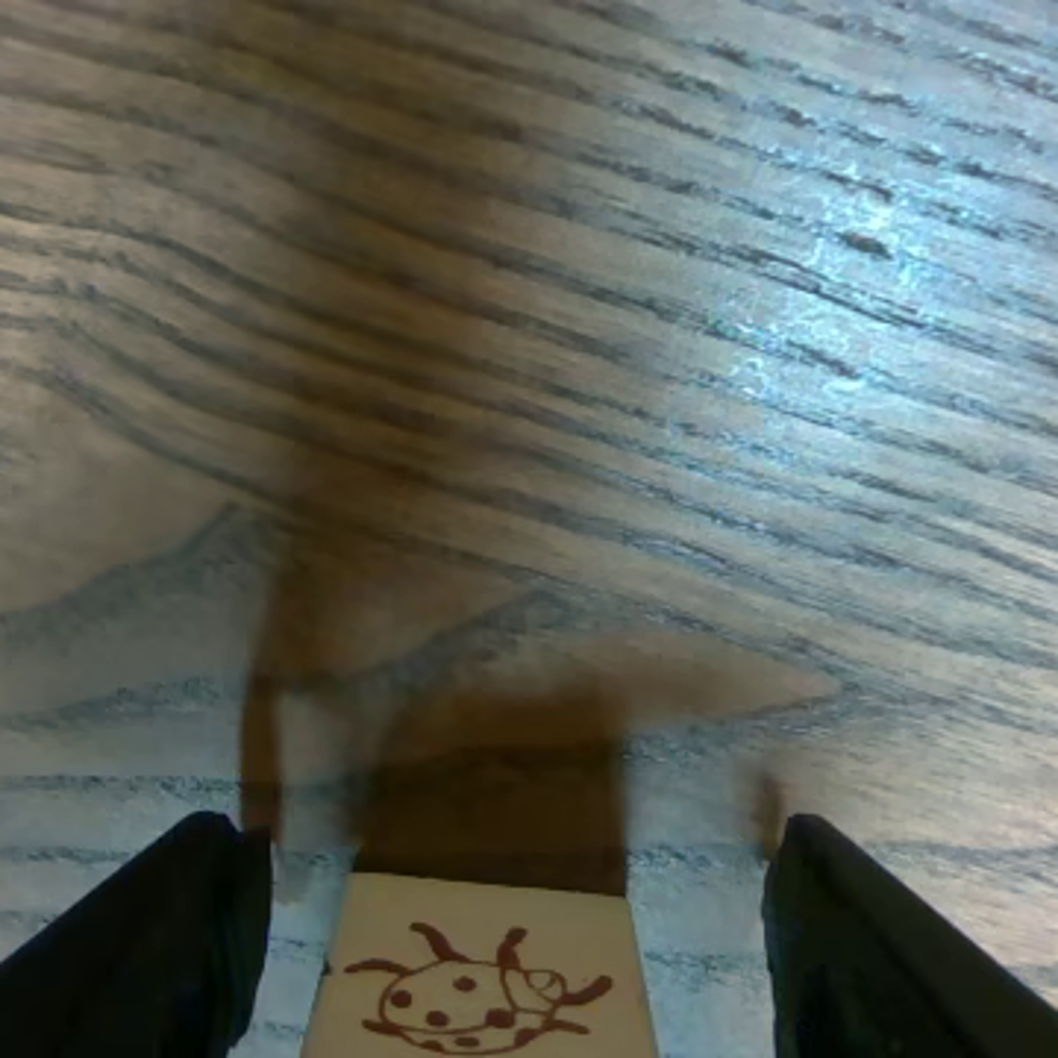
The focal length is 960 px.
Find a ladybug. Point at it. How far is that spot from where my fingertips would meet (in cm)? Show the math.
Where the fingertips would meet: at (476, 870), depth ~ 9.5 cm
Ladybug: at (459, 1003), depth ~ 8.5 cm
Forward = object depth - fingertip depth = 8.5 - 9.5 = -1.0 cm
Right of the fingertips ~ -0.1 cm
Down from the fingertips ~ 0.8 cm
Distance = sqrt(forward**2 + right**2 + down**2) = sqrt((-1.0)**2 + (-0.1)**2 + 0.8**2) = 1.3 cm
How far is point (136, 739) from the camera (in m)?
0.101
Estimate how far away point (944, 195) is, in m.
0.085
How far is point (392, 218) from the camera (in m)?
0.087
